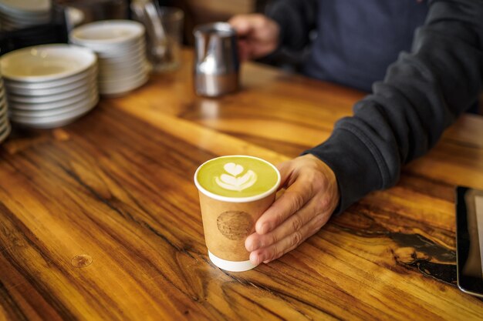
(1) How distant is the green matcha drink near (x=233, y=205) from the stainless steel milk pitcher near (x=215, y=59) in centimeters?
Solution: My estimate is 46.0 centimeters.
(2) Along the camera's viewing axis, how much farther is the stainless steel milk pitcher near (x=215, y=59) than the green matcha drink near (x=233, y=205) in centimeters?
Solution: By about 41.5 centimeters.
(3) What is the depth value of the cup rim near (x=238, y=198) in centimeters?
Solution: About 62.7 centimeters from the camera.
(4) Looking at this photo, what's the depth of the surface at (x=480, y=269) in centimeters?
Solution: Close to 67.9 centimeters.
